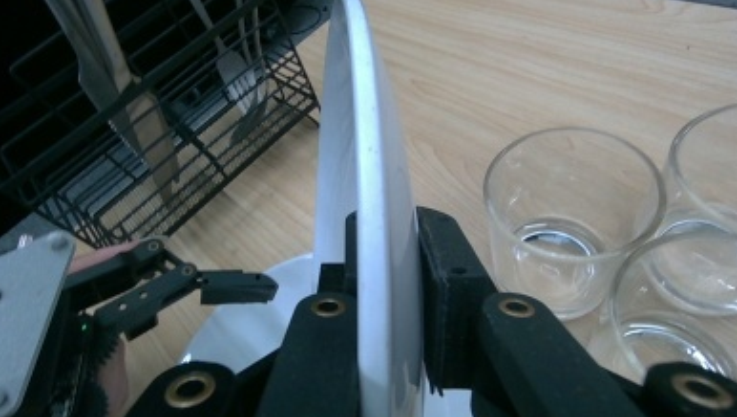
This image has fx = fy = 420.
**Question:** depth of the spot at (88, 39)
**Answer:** Around 21.6 centimetres.

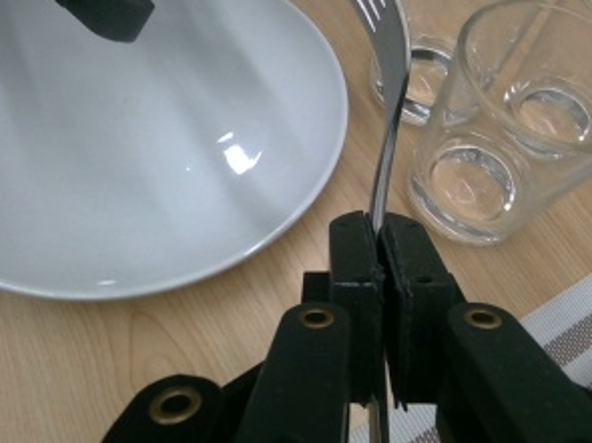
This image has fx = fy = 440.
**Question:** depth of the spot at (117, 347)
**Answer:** Around 17.7 centimetres.

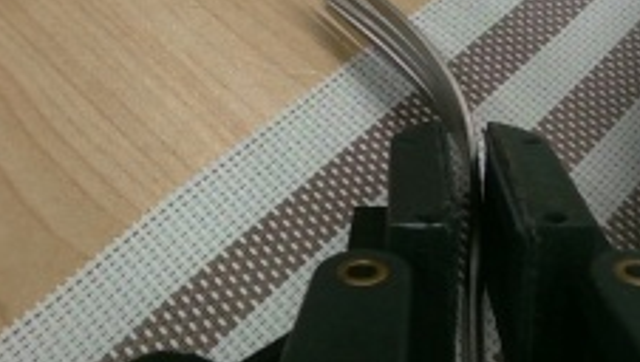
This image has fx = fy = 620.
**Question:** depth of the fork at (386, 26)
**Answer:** Around 11.6 centimetres.

